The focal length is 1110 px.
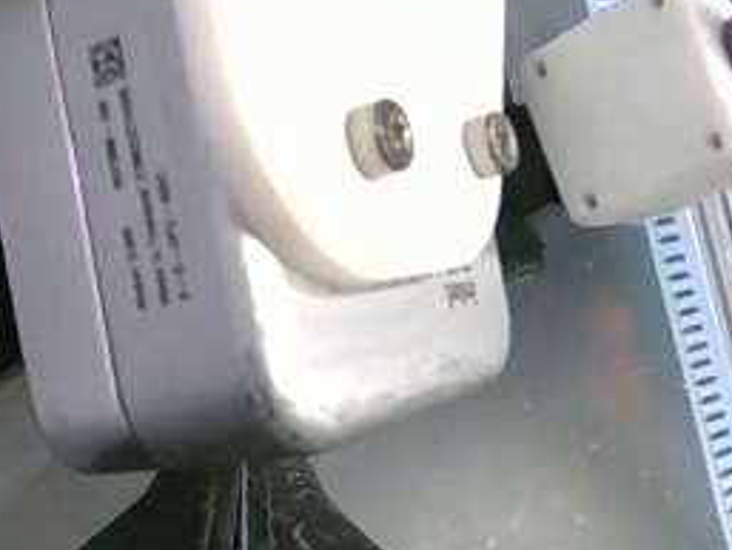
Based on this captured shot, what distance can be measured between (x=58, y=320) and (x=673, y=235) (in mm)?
652

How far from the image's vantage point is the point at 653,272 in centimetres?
68.0

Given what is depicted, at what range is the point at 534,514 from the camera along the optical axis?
0.592m

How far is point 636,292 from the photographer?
0.669 metres

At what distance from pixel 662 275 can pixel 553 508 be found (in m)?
0.168

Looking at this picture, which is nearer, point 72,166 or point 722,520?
point 72,166

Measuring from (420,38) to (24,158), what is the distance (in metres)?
0.033

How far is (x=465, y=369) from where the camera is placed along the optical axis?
97mm

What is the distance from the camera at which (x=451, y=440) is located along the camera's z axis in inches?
22.41

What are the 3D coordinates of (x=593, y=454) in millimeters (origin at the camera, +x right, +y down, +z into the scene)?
(124, 99, 625)

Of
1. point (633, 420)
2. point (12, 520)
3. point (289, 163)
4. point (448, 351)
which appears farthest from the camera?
point (633, 420)

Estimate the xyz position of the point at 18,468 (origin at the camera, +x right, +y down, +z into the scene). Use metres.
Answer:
(-0.038, 0.021, 0.118)

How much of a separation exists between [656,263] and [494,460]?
0.585 feet

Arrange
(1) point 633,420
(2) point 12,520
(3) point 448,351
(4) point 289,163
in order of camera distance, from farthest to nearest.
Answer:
(1) point 633,420, (2) point 12,520, (3) point 448,351, (4) point 289,163

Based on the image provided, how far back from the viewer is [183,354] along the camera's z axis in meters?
0.076

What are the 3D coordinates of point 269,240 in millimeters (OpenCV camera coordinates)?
(-7, -2, 75)

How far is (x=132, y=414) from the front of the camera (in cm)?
7.8

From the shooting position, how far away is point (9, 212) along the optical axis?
82 millimetres

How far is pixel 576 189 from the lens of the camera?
4.25 inches

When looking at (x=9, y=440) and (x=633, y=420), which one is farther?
(x=633, y=420)

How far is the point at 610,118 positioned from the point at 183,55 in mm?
47

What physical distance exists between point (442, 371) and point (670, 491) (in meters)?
0.597

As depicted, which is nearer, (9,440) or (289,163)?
(289,163)
